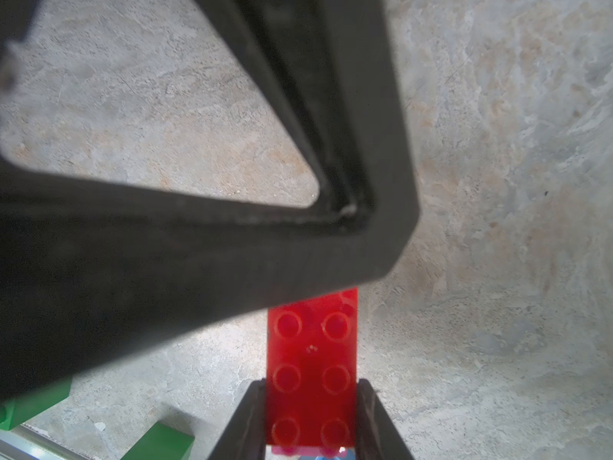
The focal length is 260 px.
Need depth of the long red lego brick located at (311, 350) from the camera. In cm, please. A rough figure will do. 8 centimeters
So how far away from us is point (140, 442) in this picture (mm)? 168 millimeters
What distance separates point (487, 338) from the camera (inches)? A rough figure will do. 7 inches
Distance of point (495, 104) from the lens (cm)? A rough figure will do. 19 centimeters
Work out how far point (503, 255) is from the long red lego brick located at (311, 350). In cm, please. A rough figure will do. 17 centimeters
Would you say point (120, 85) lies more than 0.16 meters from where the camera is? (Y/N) Y
